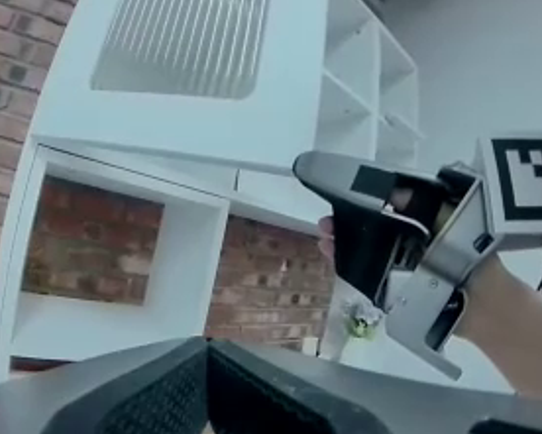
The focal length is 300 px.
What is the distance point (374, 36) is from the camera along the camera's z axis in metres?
0.79

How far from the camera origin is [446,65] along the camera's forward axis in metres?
1.18

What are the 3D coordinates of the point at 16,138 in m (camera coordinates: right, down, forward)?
(-0.508, -0.157, 0.444)

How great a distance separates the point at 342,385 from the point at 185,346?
2.11 inches

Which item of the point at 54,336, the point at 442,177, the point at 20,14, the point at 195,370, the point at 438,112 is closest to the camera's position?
the point at 195,370

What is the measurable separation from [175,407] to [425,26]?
1737mm

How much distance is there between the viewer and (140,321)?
489 mm

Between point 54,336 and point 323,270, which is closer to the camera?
point 54,336

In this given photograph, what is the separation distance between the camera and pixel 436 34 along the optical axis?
1223 mm

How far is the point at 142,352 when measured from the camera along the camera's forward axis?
9.1cm

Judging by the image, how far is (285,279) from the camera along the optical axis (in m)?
1.00

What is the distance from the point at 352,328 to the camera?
912mm

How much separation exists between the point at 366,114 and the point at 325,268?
596 millimetres

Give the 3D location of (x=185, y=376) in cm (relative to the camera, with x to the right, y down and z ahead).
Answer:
(-2.6, 5.4, 9.0)

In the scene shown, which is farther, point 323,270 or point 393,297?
point 323,270

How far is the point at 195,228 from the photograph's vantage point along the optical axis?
0.49 metres

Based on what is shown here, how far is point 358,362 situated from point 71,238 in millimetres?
906

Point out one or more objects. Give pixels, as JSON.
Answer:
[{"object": "door", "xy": [205, 14]}]
